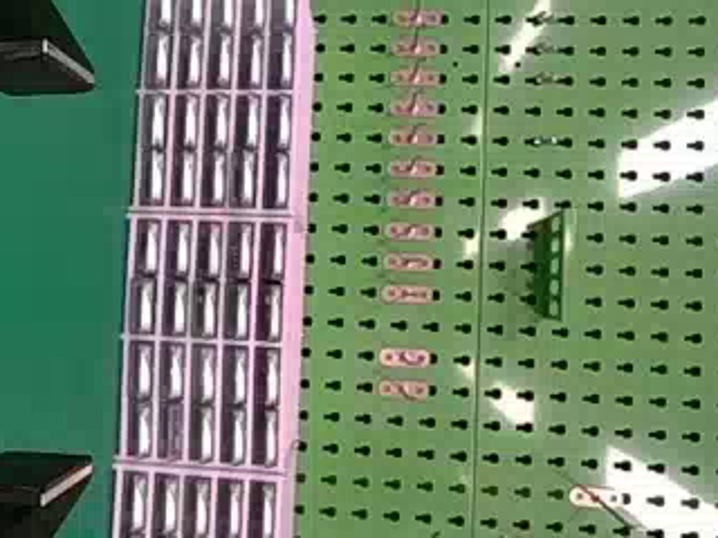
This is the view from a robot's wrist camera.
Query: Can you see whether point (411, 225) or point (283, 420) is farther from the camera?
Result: point (411, 225)
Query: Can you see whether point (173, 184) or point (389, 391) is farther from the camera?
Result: point (389, 391)
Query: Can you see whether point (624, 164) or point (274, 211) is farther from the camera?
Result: point (624, 164)
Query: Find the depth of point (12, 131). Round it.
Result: Roughly 43 centimetres from the viewpoint.
